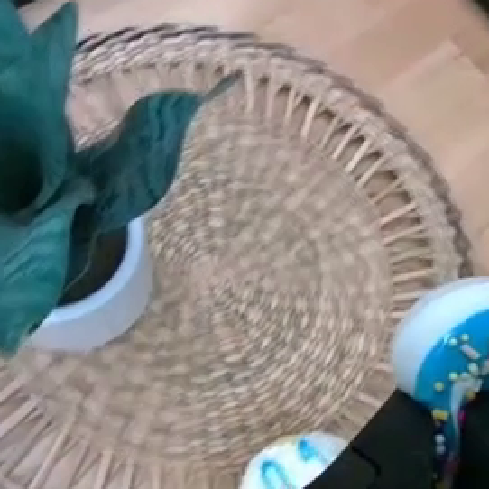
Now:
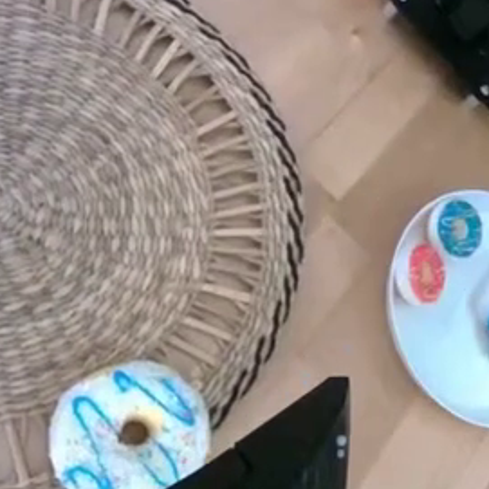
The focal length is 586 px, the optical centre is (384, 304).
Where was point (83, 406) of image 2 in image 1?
[270, 471]
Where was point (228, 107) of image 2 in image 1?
[409, 198]
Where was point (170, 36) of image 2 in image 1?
[362, 137]
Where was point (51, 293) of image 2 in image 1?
[248, 362]
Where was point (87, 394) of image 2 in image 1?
[274, 459]
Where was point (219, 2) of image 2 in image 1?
[405, 106]
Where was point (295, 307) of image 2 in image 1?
hidden
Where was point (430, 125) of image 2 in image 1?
out of view
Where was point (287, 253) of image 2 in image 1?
hidden
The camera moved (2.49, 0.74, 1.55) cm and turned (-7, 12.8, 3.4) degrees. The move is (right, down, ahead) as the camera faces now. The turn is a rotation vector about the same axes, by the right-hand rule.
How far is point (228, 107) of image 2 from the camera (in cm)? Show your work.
In image 1: (409, 198)
Lens distortion: small
Without the rotation = (409, 198) rotated by (7, -12.8, -3.4) degrees = (267, 122)
Parallax in x = 267 - 228 = 39 px
Pixels from centre = 267 - 384 = -117 px
Depth = (focal length * move right - pixels from centre * move ahead) / parallax = (586 * 2.49 - (-117) * 1.55) / 39 = (1459.14 - (-181.35)) / 39 = 1640.49 / 39 = 42.1 cm
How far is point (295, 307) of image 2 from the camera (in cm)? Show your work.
In image 1: hidden, so can't triangulate
Estimated depth: about 41.5 cm
